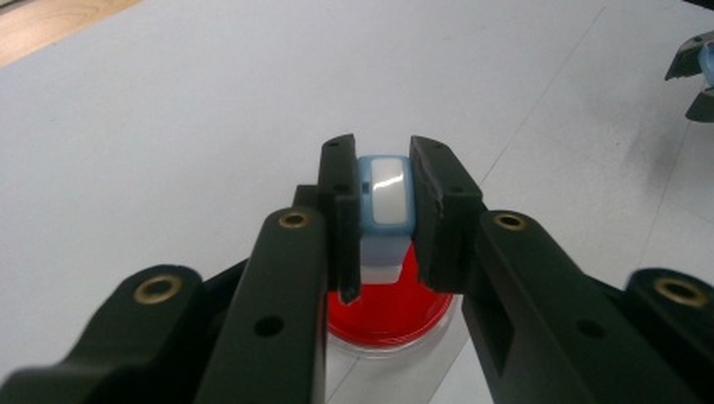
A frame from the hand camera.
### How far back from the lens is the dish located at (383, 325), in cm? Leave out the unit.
15.6

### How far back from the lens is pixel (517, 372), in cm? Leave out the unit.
6.2

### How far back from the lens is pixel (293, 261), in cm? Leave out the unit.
6.7

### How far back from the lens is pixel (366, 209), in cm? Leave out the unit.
9.9

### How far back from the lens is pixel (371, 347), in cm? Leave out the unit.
15.1

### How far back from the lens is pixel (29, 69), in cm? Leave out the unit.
23.9

